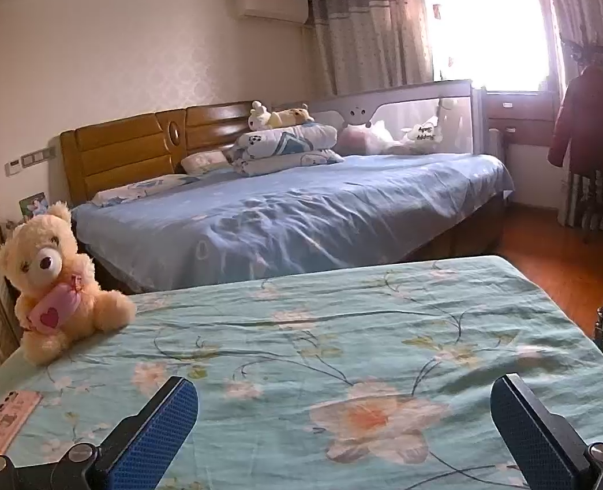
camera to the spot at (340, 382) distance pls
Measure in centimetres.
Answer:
~31.3 cm
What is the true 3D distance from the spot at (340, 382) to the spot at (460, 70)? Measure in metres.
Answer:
~3.024 m
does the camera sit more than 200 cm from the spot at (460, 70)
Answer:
Yes
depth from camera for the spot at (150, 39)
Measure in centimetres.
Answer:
~234.0 cm
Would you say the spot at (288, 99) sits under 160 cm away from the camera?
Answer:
No
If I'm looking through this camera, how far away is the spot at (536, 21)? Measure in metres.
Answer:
~1.897 m
